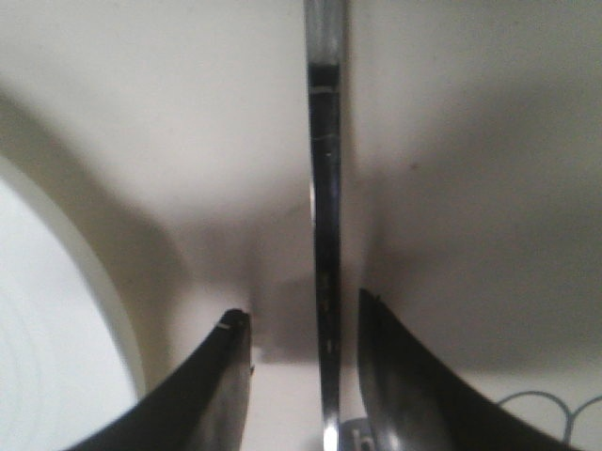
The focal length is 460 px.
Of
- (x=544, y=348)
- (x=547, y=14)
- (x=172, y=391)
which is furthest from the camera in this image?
(x=544, y=348)

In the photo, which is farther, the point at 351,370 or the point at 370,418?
the point at 351,370

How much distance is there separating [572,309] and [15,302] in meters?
0.153

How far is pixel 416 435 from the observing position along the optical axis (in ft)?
0.233

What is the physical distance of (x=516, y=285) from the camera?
0.122 metres

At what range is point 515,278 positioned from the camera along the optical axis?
122 millimetres

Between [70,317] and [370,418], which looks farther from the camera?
[70,317]

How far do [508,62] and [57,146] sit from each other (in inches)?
4.49

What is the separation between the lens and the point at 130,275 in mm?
132

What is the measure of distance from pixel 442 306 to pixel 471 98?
0.055 meters

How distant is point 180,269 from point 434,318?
7.2cm

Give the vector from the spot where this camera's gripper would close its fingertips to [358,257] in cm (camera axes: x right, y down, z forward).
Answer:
(1.3, -2.0, 0.9)

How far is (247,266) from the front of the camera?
0.421 feet

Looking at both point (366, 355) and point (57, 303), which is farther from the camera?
point (57, 303)

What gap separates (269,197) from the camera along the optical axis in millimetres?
123

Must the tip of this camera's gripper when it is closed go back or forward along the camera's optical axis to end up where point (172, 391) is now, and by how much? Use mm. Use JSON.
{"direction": "back", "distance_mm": 39}

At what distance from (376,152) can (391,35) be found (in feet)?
0.091

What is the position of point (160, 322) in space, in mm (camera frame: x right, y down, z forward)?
(-40, 31, 135)

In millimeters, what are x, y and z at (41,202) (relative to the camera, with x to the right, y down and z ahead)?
(-66, -3, 121)

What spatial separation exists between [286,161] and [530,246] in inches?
2.60

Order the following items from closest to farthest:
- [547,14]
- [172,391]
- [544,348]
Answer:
[172,391] → [547,14] → [544,348]

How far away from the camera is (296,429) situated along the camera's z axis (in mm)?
142

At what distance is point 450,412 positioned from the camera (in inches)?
2.72

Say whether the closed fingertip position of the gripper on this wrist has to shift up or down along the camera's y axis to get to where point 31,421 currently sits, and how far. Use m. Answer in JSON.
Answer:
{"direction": "down", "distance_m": 0.033}

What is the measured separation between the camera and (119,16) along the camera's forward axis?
11.4 cm

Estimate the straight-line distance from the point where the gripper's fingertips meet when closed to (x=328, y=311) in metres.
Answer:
0.015

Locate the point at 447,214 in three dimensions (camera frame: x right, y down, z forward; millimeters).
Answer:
(38, 0, 120)
